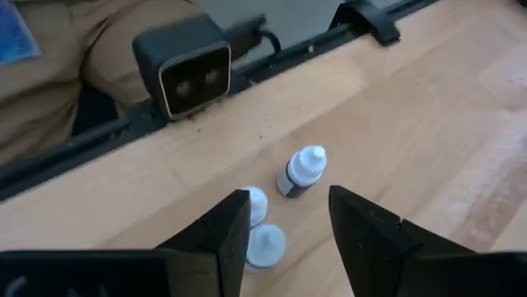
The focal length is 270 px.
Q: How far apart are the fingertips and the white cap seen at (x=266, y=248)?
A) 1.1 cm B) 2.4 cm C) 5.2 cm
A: B) 2.4 cm
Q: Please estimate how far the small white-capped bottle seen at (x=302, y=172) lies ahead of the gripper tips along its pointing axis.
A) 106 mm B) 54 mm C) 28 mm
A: C) 28 mm
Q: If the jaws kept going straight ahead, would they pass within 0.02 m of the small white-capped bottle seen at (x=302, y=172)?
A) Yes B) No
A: A) Yes
